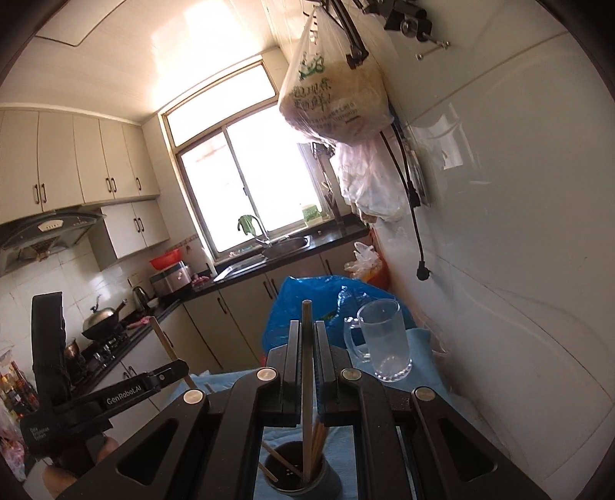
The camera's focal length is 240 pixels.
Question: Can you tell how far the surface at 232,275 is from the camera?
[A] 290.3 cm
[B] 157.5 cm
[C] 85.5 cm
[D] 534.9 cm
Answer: [B]

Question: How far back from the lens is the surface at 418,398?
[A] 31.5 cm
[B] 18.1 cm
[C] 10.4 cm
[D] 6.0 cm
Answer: [D]

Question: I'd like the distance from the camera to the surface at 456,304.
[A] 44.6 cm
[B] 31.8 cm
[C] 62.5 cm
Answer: [A]

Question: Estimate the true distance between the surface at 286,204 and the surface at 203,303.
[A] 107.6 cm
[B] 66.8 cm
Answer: [A]

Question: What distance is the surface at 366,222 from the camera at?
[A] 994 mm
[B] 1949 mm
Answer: [A]

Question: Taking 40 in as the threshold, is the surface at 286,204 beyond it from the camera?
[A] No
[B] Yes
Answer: [B]

